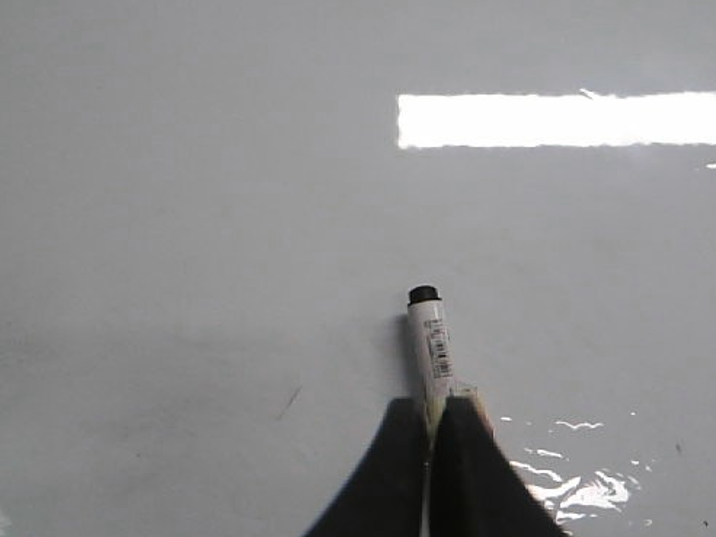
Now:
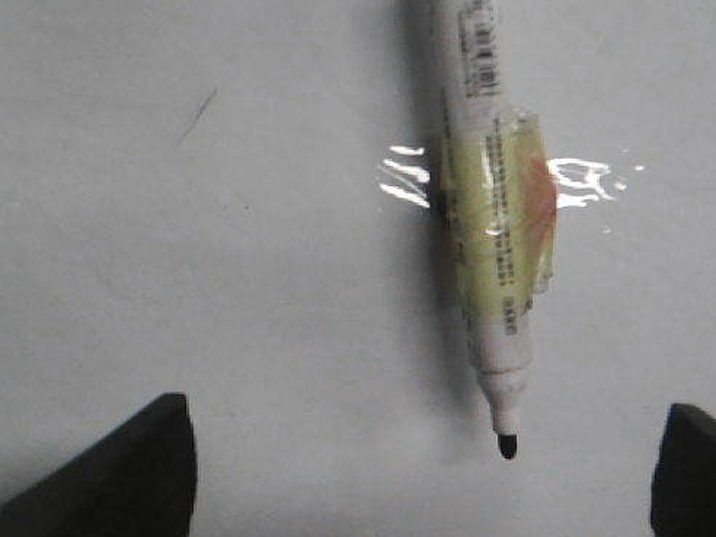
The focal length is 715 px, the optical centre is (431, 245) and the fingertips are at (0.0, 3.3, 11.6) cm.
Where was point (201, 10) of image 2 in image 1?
[293, 346]
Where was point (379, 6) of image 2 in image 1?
[388, 336]
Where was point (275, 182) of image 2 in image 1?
[332, 437]
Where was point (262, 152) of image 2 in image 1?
[325, 420]
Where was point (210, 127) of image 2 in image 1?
[296, 409]
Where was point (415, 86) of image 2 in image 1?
[409, 377]
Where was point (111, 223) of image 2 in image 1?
[239, 469]
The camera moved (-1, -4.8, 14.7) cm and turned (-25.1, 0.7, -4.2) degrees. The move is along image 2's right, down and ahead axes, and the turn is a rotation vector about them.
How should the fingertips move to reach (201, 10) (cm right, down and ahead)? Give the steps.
Same point in image 1: (293, 346)
Lens distortion: small
Corrected for the turn = (293, 346) rotated by (25.1, -0.7, 4.2) degrees = (283, 14)
Shift in x = 283 - 201 = 82 px
Pixels from centre = 283 - 431 = -148 px
Depth = (focal length * move right - pixels from centre * move ahead) / shift = (715 * (-1) - (-148) * 14.7) / 82 = (-715 - (-2175.6)) / 82 = 1460.6 / 82 = 17.8 cm
Right of the camera = (x - centre x) * depth / focal length = (201 - 431) * 17.8 / 715 = -5.7 cm
Down from the camera = (y - centre y) * depth / focal length = (10 - 245) * 17.8 / 715 = -5.9 cm
From the fingertips = (right, down, depth) - fingertips = (-5.7, -5.9, 17.8) - (0.0, 3.3, 11.6) = (-5.7, -9.2, 6.2) cm
Would closing now pinch that exact spot? no
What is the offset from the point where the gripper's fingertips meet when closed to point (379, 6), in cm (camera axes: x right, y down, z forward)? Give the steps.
Same point in image 1: (388, 336)
Lens distortion: small
Corrected for the turn = (388, 336) rotated by (25.1, -0.7, 4.2) degrees = (382, 11)
Shift in y = 11 - 6 = 5 px, too small to triangulate
Depth by eye: about 18.3 cm
Right of the camera = (x - centre x) * depth / focal length = (379 - 431) * 18.3 / 715 = -1.3 cm
Down from the camera = (y - centre y) * depth / focal length = (6 - 245) * 18.3 / 715 = -6.1 cm
From the fingertips = (right, down, depth) - fingertips = (-1.3, -6.1, 18.3) - (0.0, 3.3, 11.6) = (-1.3, -9.4, 6.7) cm
Would closing now pinch that exact spot? no
